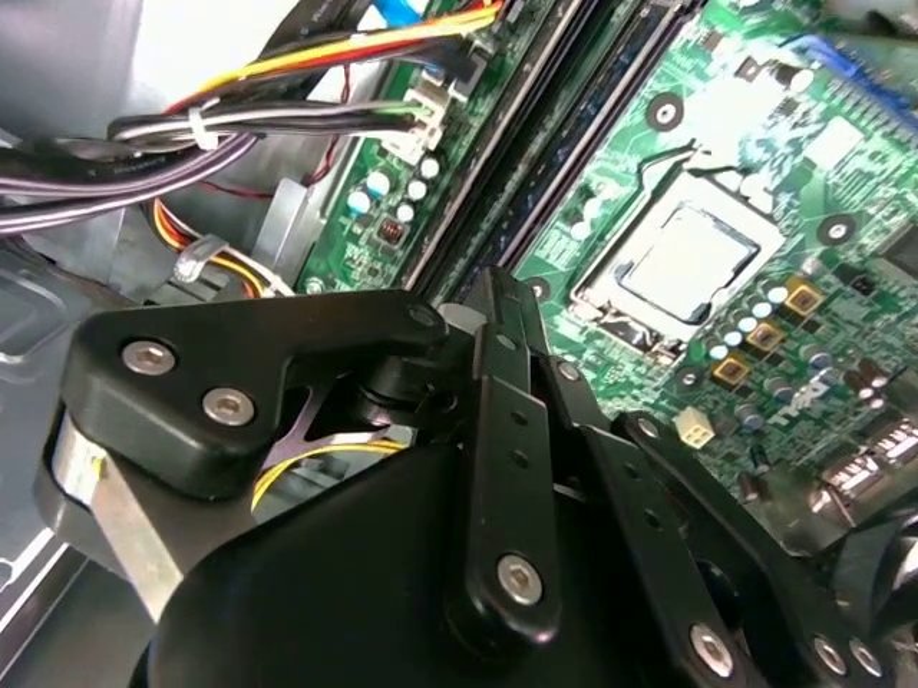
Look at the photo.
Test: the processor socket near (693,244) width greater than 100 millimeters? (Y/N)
N

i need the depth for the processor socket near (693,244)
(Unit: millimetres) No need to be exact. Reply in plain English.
That's 197 millimeters.

